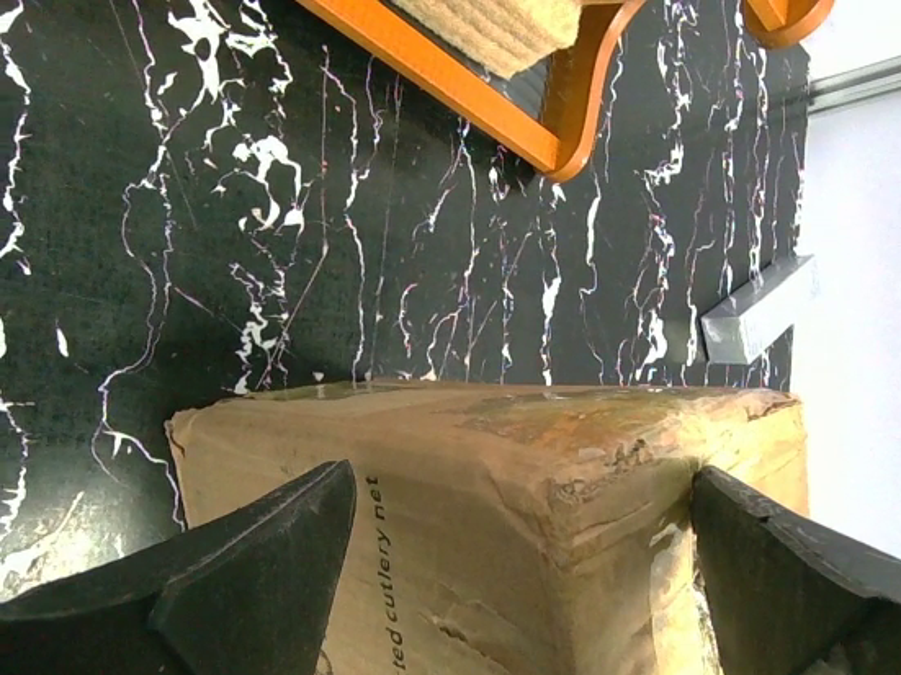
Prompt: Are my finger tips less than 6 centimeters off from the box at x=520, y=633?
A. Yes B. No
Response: A

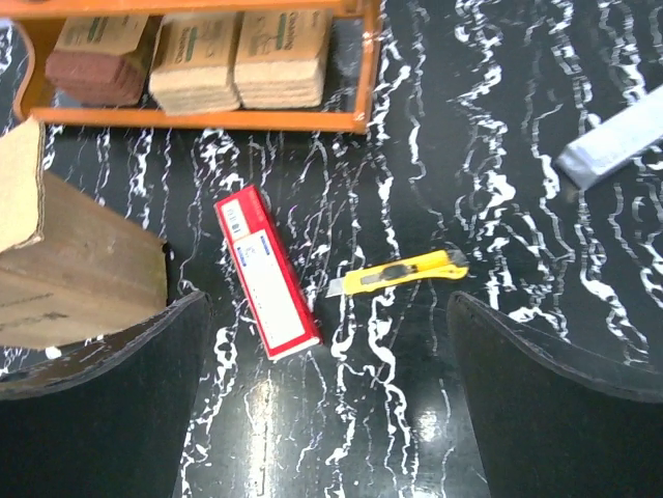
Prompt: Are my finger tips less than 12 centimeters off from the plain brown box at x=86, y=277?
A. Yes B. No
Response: B

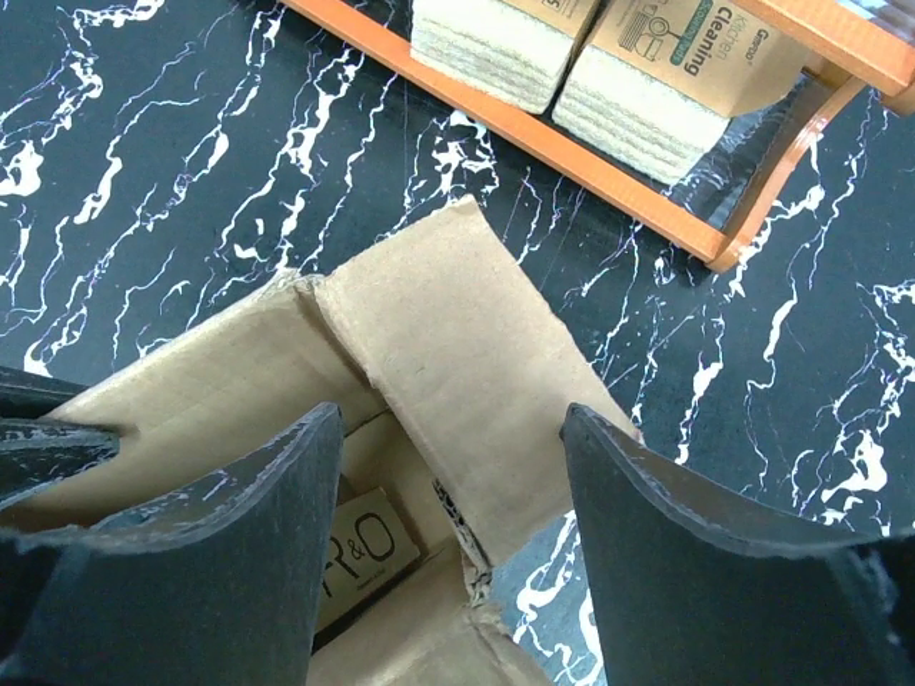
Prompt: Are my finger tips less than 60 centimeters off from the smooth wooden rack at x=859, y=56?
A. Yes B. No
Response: A

